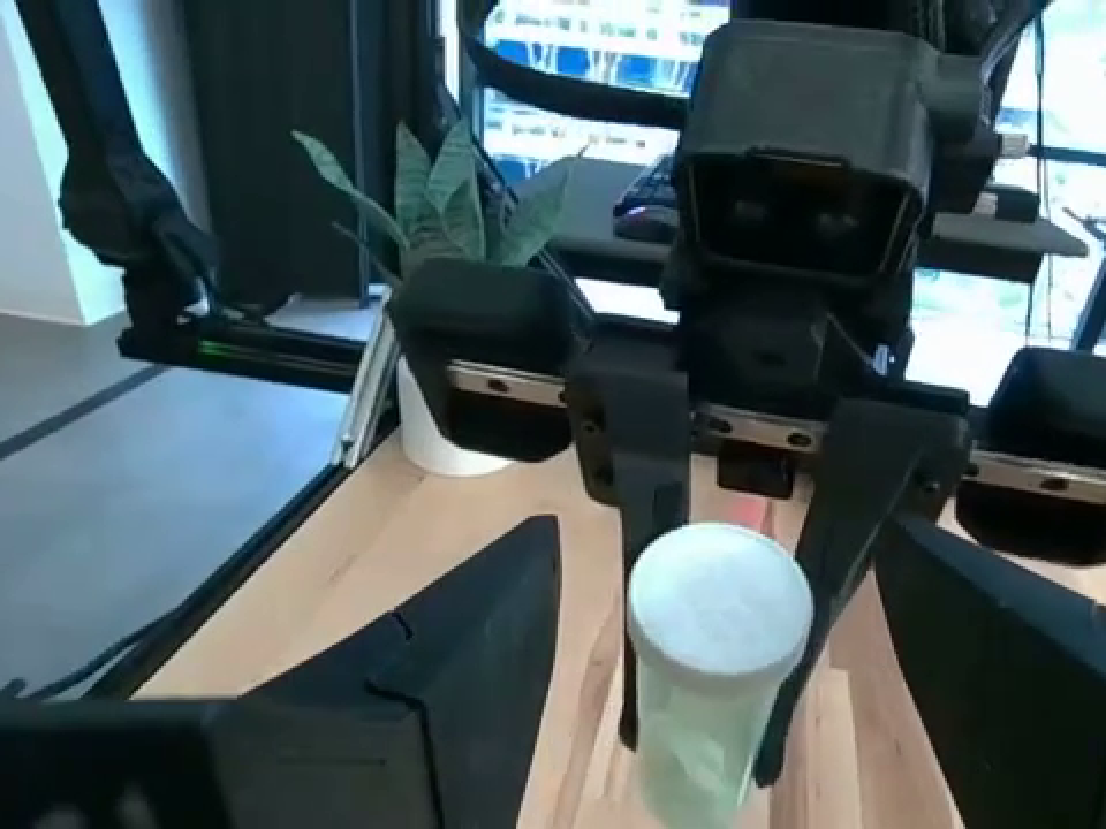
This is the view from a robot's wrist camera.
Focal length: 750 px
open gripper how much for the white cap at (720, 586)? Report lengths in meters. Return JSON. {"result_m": 0.026}
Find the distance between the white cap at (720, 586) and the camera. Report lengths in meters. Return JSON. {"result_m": 0.106}
